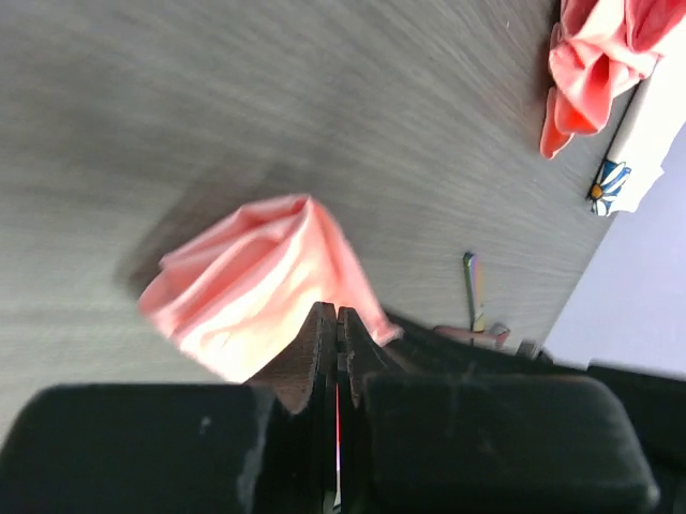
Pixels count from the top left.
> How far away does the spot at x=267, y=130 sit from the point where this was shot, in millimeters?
Estimated at 179 millimeters.
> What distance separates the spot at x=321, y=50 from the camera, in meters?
0.179 meters or so.
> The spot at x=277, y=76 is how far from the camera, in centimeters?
The depth is 17.0 centimeters.
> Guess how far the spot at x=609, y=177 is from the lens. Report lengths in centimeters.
51.4 centimeters.
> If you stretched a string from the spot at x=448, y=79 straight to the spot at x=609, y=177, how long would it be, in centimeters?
~37.7 centimeters
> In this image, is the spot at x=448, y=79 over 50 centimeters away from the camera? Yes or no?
no
